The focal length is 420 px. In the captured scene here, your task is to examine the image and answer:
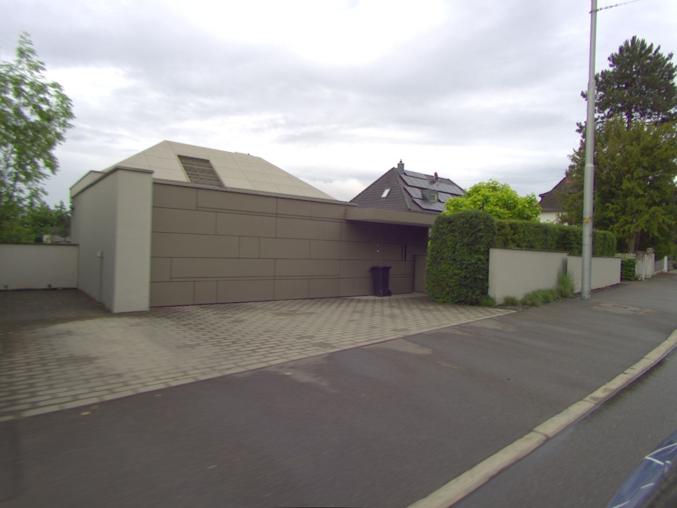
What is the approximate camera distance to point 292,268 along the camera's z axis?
1132 cm

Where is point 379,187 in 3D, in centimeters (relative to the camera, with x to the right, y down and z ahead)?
(396, -621, 4080)

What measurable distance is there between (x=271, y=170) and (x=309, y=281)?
20735 millimetres

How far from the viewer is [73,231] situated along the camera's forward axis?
1368 centimetres

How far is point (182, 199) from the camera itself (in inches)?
369

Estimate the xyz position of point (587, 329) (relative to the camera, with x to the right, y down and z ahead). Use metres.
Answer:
(4.42, 1.29, 7.67)

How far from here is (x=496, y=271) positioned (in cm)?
1058

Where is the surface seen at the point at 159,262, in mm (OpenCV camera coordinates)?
(-3958, 187, 9113)

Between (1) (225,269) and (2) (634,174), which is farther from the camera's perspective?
(2) (634,174)

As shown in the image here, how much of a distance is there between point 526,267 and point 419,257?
11.3 ft

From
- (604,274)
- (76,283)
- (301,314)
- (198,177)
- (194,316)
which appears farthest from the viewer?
(198,177)

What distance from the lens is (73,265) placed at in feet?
41.1

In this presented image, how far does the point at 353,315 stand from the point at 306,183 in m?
24.3

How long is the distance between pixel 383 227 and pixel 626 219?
67.5 feet

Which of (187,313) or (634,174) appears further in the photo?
(634,174)

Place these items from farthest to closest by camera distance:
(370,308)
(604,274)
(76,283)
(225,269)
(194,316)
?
(604,274) > (76,283) > (225,269) > (370,308) > (194,316)

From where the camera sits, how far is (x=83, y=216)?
12022 millimetres

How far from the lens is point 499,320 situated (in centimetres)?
800

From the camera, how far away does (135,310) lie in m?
8.42

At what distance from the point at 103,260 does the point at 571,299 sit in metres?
11.8

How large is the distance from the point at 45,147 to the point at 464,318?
1293 centimetres

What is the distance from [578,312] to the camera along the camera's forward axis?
950cm

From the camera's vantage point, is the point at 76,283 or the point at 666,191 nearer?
the point at 76,283
